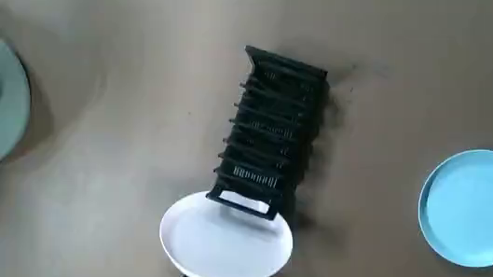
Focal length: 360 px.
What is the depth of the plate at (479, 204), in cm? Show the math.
Physical size ≈ 18.5 cm
Edges: (479, 150), (479, 267)
Size in the image = 267 - 150 = 117 px
Distance = focal length × physical size / size in the image = 360 × 18.5 / 117 = 56.9 cm
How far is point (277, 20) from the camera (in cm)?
57.0
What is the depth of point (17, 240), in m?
0.631
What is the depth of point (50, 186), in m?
0.619
